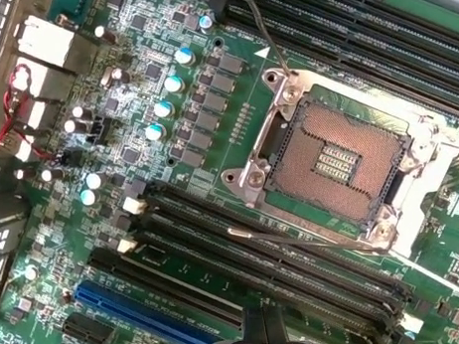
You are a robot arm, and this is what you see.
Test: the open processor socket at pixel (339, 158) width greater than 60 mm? yes
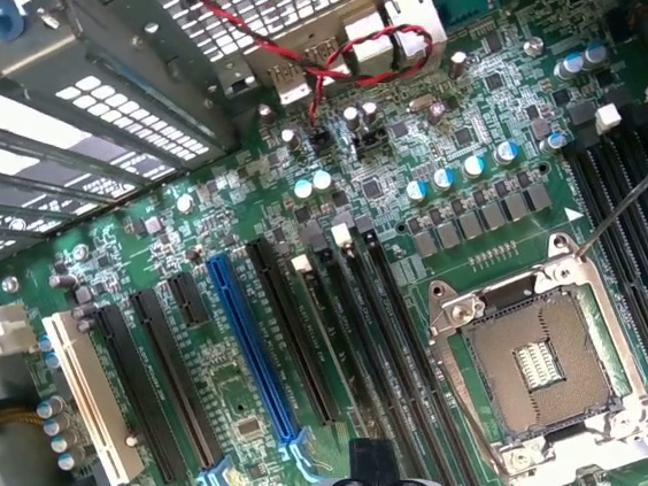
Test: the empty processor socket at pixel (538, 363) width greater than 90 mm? no
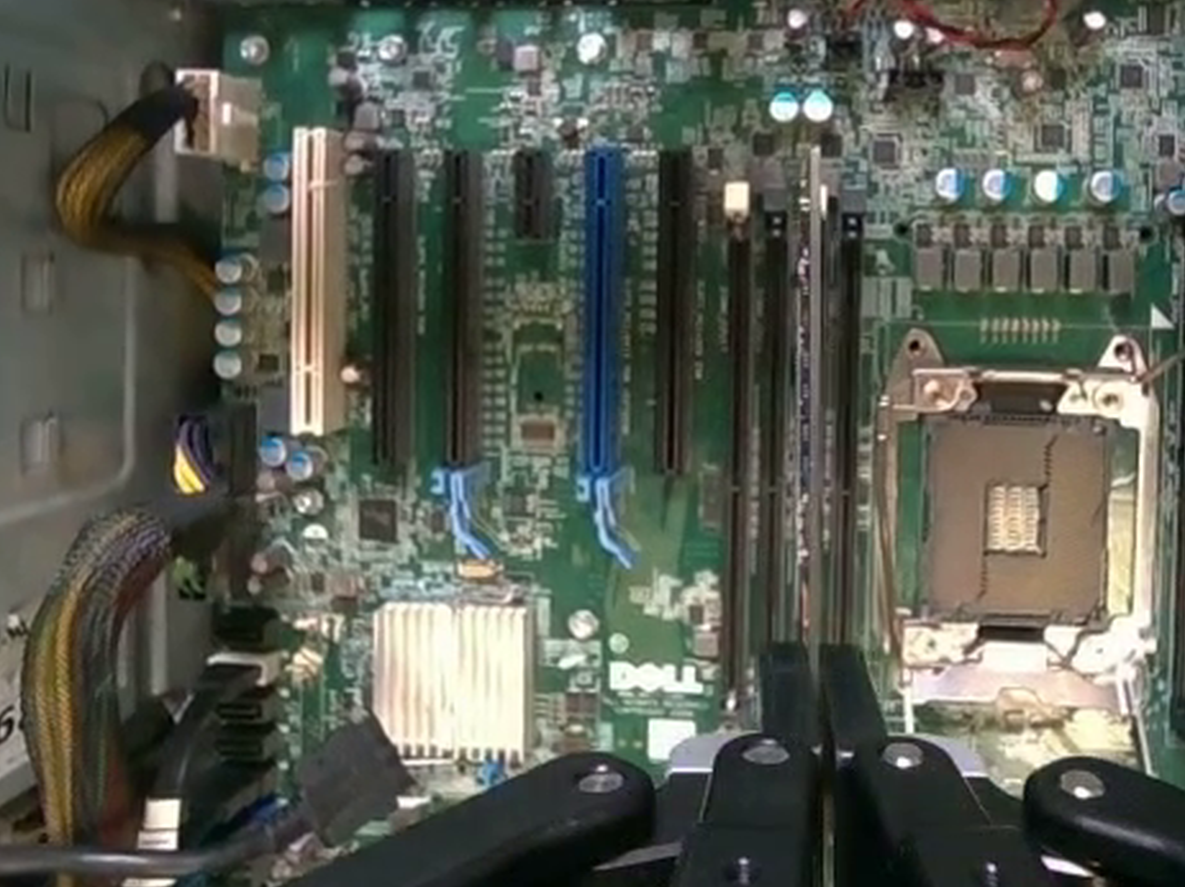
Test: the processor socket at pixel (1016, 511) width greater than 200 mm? no
